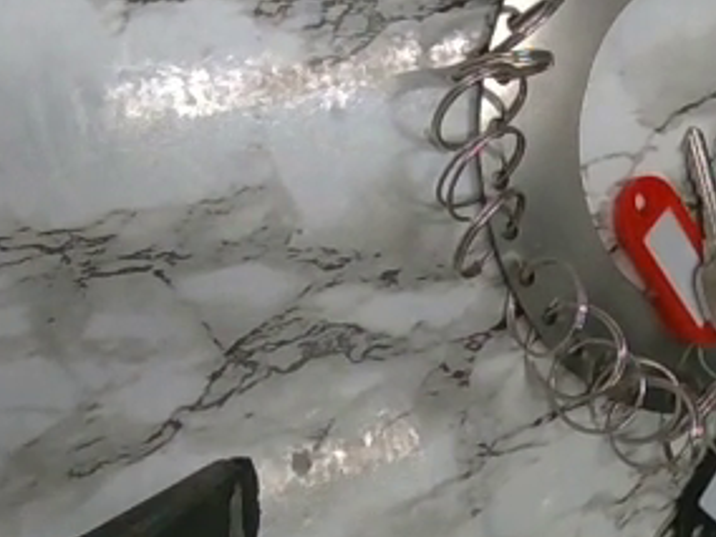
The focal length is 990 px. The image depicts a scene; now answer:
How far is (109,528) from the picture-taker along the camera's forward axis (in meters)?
0.12

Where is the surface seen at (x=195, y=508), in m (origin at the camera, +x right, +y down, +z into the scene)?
(-0.020, 0.030, 0.127)

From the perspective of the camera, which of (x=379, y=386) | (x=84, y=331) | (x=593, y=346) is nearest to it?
(x=84, y=331)

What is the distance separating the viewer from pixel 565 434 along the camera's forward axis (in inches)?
9.25

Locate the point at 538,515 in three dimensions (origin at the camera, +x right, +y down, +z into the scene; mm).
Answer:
(43, 60, 233)

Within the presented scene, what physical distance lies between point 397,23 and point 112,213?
0.07 m

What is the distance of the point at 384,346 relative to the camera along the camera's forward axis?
21.3 centimetres

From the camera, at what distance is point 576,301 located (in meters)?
0.23

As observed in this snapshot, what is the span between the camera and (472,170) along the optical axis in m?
0.22

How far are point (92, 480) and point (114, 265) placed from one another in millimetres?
40

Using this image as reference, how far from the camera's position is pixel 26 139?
0.601ft

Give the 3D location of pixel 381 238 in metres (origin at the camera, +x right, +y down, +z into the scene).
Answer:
(0.006, -0.006, 0.211)

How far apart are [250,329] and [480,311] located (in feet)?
0.17

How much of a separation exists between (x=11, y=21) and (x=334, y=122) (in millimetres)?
59

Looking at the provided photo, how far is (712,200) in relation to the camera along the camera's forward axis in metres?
0.24

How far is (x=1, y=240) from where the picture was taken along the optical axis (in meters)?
0.18

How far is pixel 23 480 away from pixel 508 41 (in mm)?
132

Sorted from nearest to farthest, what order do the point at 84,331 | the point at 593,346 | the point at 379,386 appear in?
the point at 84,331 < the point at 379,386 < the point at 593,346

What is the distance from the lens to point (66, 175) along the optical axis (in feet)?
0.61

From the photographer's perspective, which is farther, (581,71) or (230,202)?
(581,71)

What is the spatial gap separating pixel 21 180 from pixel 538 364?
0.378 ft

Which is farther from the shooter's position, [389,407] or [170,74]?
[389,407]

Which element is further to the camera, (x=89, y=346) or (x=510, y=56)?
(x=510, y=56)
